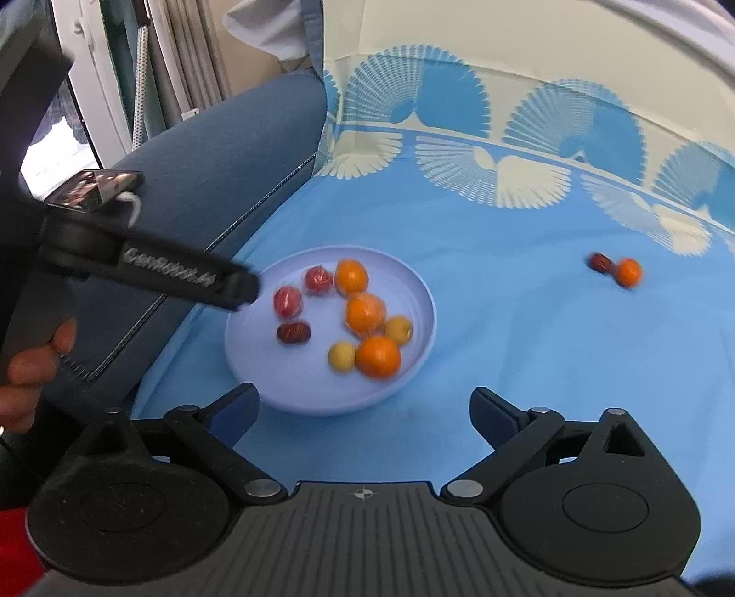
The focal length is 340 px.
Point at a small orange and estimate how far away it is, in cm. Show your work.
Pixel: (379, 355)
Endpoints: (356, 357), (401, 357)
Size in the image = 401 - 356 = 45 px
True size ≈ 3.7 cm
Distance from the camera = focal length * true size / size in the image = 340 * 3.7 / 45 = 28.0 cm
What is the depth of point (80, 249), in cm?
8.1
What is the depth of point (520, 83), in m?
0.44
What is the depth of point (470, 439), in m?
0.25
